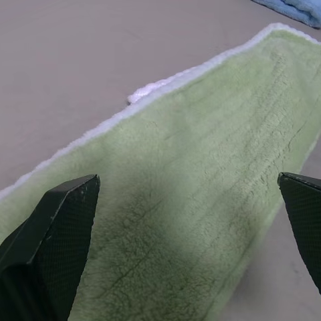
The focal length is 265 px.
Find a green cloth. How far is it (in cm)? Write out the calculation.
Position in the image: (204, 187)
Opposite edges: (108, 119), (227, 300)
Apparent size = sqrt((227 - 108)^2 + (300 - 119)^2) = 217 px
Physical size ≈ 10.5 cm
Depth = focal length * physical size / apparent size = 265 * 10.5 / 217 = 12.8 cm
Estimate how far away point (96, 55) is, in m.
0.233
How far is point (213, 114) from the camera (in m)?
0.162
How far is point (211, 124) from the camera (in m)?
0.157
